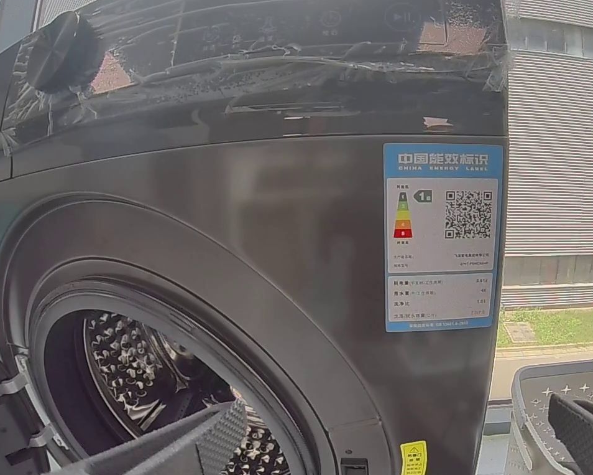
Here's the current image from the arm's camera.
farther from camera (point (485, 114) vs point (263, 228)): point (263, 228)
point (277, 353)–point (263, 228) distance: 8 cm
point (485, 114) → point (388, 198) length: 7 cm
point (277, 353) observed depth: 21 cm
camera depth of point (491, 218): 15 cm
